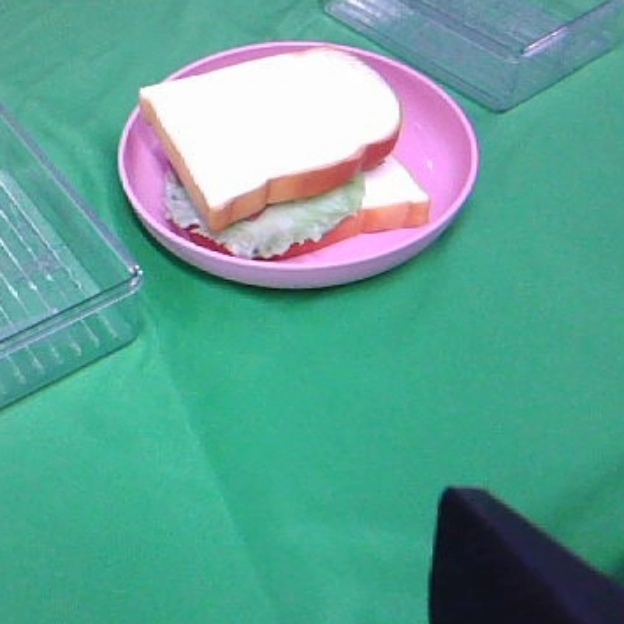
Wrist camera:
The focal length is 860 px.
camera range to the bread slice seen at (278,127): 19.5 in
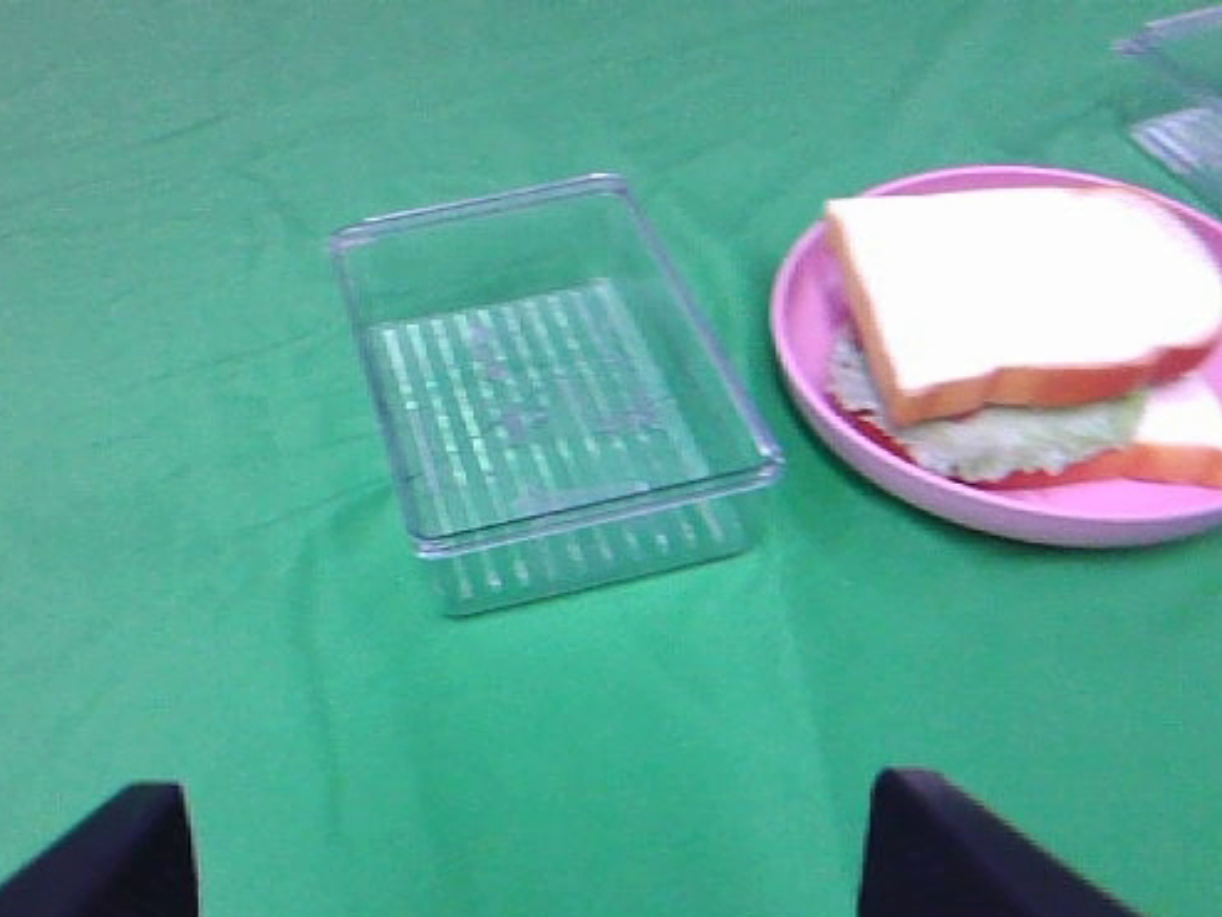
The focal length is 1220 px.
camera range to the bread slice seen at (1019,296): 18.4 in
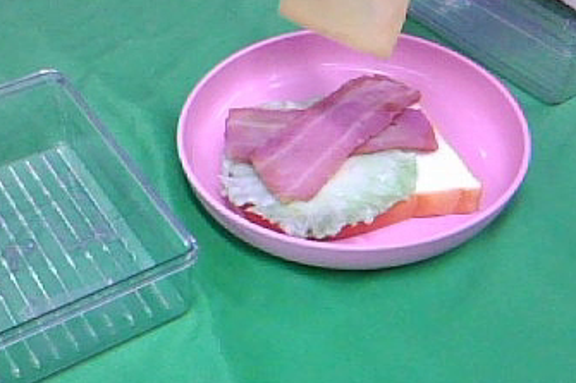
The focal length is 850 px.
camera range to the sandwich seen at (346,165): 19.6 in
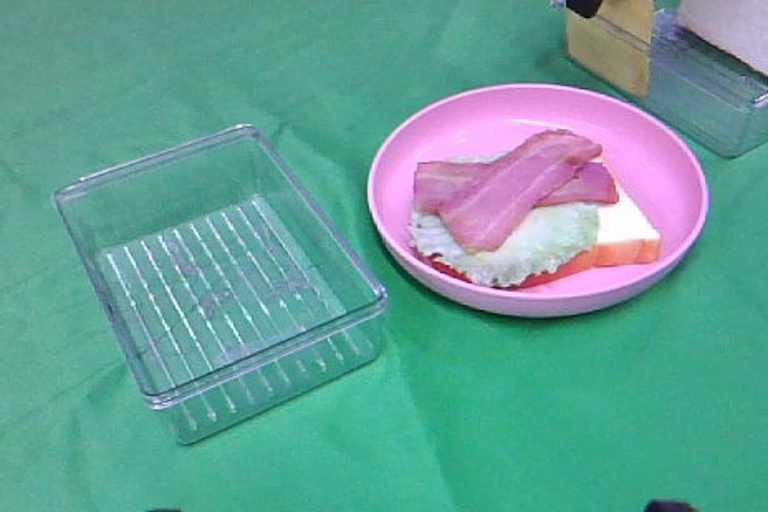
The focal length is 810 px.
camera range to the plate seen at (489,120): 22.8 in
